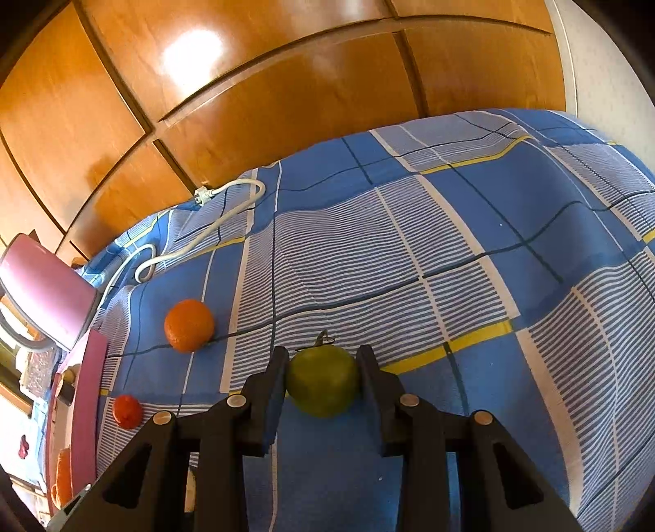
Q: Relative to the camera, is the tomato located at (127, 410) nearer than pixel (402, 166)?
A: Yes.
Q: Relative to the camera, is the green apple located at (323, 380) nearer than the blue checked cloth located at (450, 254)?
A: Yes.
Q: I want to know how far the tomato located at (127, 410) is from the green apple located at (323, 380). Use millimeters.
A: It comes to 165 millimeters.
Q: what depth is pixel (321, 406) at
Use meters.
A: Maybe 0.098 meters.
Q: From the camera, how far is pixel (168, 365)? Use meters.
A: Maybe 0.169 meters.
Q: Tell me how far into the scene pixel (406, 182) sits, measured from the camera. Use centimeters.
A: That's 19.7 centimeters.
